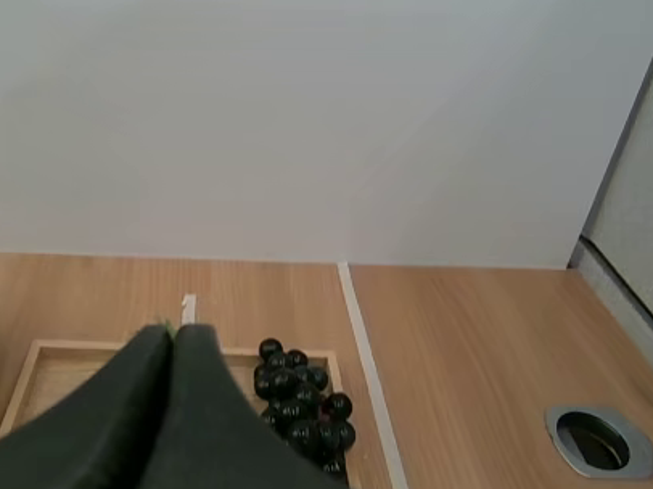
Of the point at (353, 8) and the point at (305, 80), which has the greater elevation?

the point at (353, 8)

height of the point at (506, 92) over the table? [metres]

about 0.208 m

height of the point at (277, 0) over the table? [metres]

about 0.284 m

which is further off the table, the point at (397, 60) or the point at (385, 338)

the point at (397, 60)

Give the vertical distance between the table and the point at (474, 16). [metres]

about 0.280 m

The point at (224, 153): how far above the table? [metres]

about 0.132 m

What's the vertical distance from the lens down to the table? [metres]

about 0.426 m

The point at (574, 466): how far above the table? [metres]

about 0.000 m

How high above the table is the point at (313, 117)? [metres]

about 0.175 m

